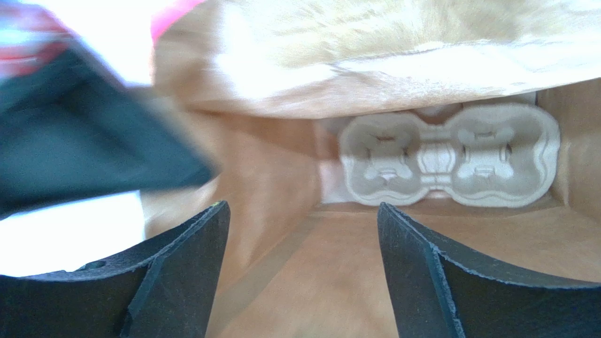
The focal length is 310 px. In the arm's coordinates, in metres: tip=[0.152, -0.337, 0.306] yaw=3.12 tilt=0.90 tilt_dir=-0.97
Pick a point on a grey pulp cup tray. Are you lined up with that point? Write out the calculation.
Grey pulp cup tray: at (451, 155)
Where the gripper would land if lowered vertically: (442, 154)
Error right in the image ≈ 0.011 m
Error up in the image ≈ -0.001 m
Image right, in the arm's axes = (cos(yaw), sin(yaw)) = (cos(3.12), sin(3.12)) = (-1.000, 0.022)
Image up, in the arm's axes = (-sin(yaw), cos(yaw)) = (-0.022, -1.000)
Move = error right × image right + error up × image up = 0.011 × (-1.000, 0.022) + (-0.001) × (-0.022, -1.000) = (-0.011, 0.001) m
Target = tip + move = (0.152, -0.337) + (-0.011, 0.001) = (0.141, -0.336) m
Length of the move = √((-0.011)² + 0.001²) = 0.011 m
Lined up (within 0.02 m)? 0.011 < 0.02, so yes
